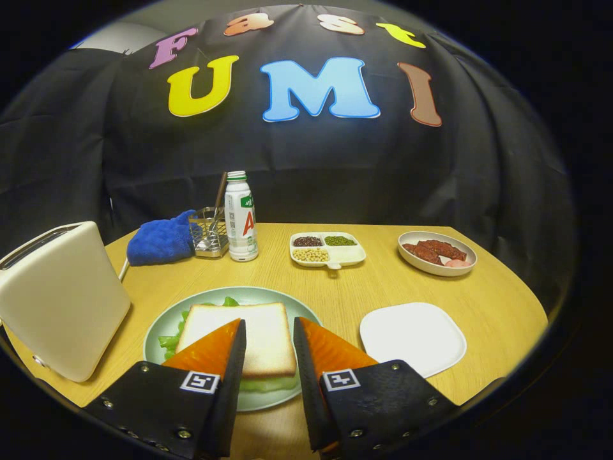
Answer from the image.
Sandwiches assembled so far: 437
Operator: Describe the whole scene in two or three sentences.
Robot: A gripper with black and orange fingers reaches over a light wooden table toward a green plate holding sliced bread and lettuce. Around it are a cream-coloured appliance, a blue cloth, a small wire basket, a white bottle, a divided dish, a bowl of reddish food and an empty white plate. Behind the table hangs a black backdrop with colourful letters.
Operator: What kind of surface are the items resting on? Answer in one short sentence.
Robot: They are resting on a light wooden table.
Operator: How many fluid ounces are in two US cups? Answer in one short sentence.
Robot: Two US cups hold 16 US fluid ounces.
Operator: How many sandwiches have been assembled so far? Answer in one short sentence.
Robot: So far, 437 sandwiches have been assembled.
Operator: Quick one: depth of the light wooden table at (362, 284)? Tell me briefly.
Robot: The light wooden table at (362, 284) appears at a camera distance of 357 mm.
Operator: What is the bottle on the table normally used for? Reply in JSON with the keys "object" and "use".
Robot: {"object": "bottle", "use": "holding and pouring liquid"}
